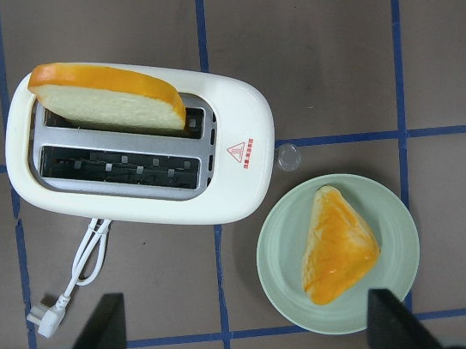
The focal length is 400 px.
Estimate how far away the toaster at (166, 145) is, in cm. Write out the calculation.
Actual span ≈ 21.8 cm
Endpoints: (6, 133), (273, 154)
Span in pixels = sqrt((273 - 6)^2 + (154 - 133)^2) = 268 px
Depth = focal length * actual span / span in pixels = 400 * 21.8 / 268 = 32.5 cm
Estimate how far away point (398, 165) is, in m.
0.501
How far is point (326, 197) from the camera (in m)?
0.470
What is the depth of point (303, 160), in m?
0.497
